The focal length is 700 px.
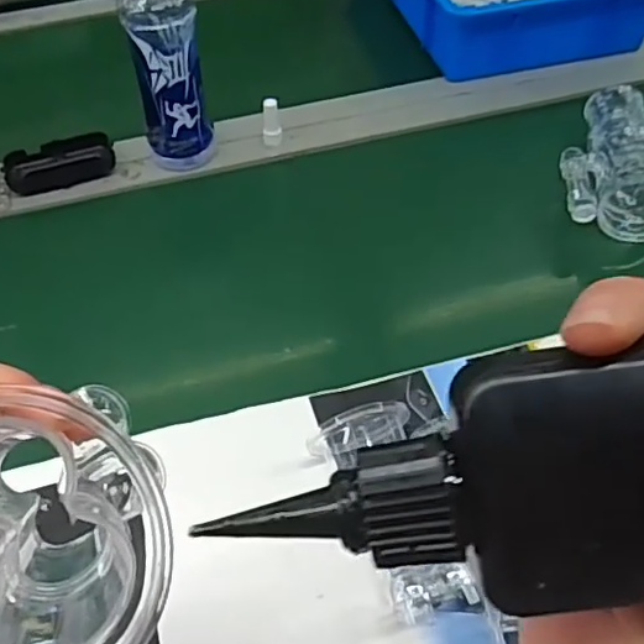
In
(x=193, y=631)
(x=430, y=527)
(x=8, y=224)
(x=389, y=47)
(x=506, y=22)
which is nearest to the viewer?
(x=430, y=527)

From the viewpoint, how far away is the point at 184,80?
0.660m

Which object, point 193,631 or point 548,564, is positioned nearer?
point 548,564

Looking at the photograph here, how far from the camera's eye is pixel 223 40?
3.361ft

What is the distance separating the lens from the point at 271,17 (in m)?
1.027

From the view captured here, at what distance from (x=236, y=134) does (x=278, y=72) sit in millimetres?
375

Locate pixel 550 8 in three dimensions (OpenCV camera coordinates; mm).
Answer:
(247, -342, 781)

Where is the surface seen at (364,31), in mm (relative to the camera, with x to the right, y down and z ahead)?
(60, -431, 1047)

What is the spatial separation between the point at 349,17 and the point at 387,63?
87mm

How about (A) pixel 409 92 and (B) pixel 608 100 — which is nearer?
(B) pixel 608 100

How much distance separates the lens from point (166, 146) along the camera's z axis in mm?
702

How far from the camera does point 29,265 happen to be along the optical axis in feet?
2.403

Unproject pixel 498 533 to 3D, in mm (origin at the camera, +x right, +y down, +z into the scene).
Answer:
(36, 43, 144)

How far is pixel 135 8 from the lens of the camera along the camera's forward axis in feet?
2.003

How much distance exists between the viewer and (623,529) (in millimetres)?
136

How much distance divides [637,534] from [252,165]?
0.663 metres

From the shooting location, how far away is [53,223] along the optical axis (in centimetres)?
72.2

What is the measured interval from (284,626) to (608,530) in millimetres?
329

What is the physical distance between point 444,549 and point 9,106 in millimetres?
1024

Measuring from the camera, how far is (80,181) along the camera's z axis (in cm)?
71.2

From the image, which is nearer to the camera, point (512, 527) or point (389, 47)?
point (512, 527)

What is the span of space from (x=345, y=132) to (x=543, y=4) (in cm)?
25.4

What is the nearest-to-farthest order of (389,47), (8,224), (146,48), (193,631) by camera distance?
1. (193,631)
2. (146,48)
3. (8,224)
4. (389,47)
